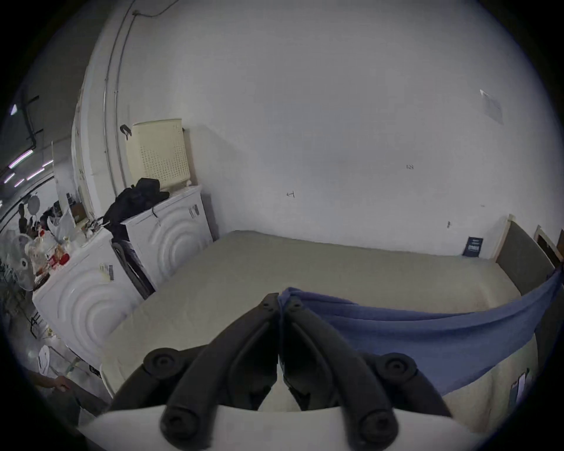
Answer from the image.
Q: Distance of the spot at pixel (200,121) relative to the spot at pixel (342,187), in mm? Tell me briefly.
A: Around 1016 mm.
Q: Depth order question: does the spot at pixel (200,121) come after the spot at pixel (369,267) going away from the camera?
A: yes
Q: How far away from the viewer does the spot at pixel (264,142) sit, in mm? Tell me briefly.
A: 846 mm from the camera.
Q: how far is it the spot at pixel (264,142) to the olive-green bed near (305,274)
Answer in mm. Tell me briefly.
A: Roughly 722 mm in a straight line.
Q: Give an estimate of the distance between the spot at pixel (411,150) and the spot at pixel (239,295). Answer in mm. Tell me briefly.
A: Looks like 1021 mm.
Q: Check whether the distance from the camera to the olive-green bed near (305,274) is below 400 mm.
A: no
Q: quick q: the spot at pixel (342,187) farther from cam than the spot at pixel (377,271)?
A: yes
